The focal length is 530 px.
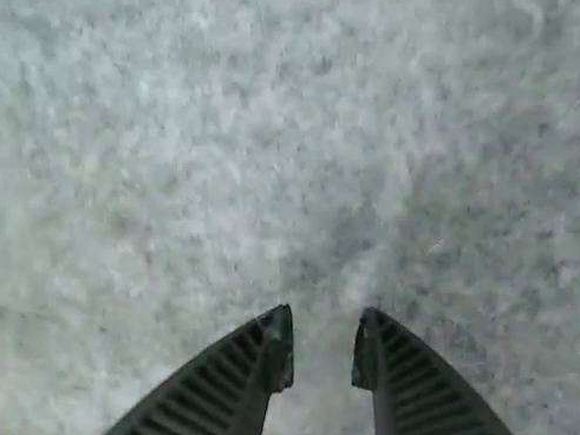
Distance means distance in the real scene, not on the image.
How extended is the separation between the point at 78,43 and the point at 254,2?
0.163 feet

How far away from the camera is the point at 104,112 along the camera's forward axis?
5.93 inches

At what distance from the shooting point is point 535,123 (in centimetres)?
13.3

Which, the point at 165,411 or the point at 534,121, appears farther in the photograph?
the point at 534,121

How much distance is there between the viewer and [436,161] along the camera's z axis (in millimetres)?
136

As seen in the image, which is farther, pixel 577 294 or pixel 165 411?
pixel 577 294

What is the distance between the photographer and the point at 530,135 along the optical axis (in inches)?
5.25

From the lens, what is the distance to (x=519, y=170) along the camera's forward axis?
0.134m

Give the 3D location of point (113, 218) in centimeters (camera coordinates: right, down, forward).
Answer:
(-4.8, 0.0, 14.9)

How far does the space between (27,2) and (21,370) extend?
10.1 cm

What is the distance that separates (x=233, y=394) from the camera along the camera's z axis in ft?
0.324

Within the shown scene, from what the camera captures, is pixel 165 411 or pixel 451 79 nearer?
pixel 165 411

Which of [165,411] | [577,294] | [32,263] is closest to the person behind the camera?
[165,411]

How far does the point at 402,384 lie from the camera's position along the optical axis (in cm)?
10.0

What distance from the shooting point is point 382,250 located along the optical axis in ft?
0.452

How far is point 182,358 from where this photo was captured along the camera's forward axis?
14.5 centimetres

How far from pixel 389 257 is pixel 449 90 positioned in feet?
0.148

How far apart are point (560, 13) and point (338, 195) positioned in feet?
0.233

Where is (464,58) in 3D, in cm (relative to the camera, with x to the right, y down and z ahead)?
(4.4, -4.0, 13.6)

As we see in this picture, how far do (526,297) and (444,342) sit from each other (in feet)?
0.076

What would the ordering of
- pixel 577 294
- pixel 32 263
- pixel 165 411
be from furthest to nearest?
pixel 32 263 > pixel 577 294 > pixel 165 411

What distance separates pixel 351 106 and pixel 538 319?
0.236 feet

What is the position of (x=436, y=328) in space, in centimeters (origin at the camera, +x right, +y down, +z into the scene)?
(3.7, 2.8, 13.5)
